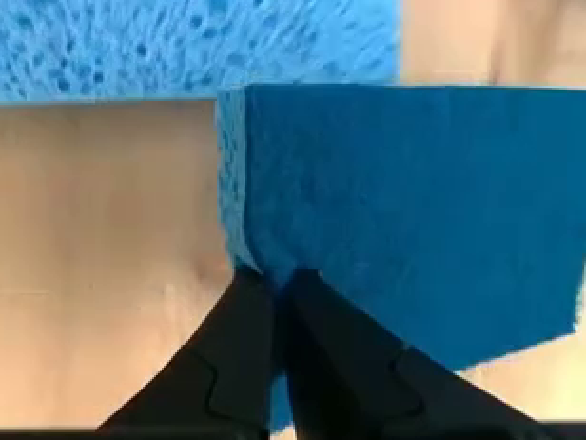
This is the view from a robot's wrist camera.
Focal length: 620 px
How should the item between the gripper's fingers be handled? It looks soft and flexible, so keep a steady grip on its edge and move it gently so it doesn't crumple or slip.
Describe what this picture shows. A dark gripper is holding a blue cloth-like piece by its edge above a light wooden surface, with a lighter blue, spotted piece of material lying nearby.
Depth-wise, which is further back, the surface at x=240, y=235 or the surface at x=478, y=193? The surface at x=478, y=193.
closer one? the surface at x=37, y=372 / the surface at x=354, y=164 The surface at x=354, y=164.
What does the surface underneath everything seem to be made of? It seems to be made of light-coloured wood.
